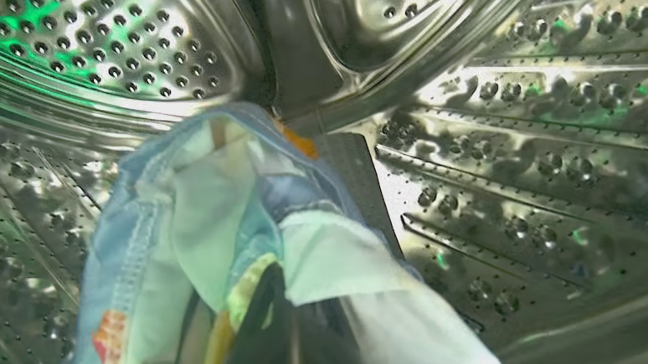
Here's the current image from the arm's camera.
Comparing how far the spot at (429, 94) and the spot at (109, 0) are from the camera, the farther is the spot at (429, 94).
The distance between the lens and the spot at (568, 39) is 23.9 centimeters.
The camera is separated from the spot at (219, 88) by 29.4 centimeters.
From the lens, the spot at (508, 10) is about 26.9 centimeters away.
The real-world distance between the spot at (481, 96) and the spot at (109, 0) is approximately 23.6 centimeters.
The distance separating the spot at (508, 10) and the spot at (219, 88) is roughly 19.8 centimeters.
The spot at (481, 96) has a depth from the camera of 27.0 centimeters.
